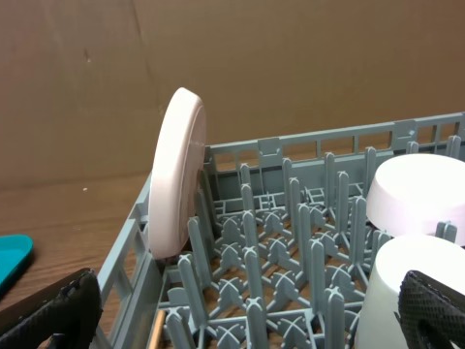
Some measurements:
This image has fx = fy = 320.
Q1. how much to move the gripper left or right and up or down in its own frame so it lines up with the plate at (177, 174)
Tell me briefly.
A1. Go 6 centimetres left and 4 centimetres down.

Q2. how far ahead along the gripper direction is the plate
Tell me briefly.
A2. Around 17 centimetres to go.

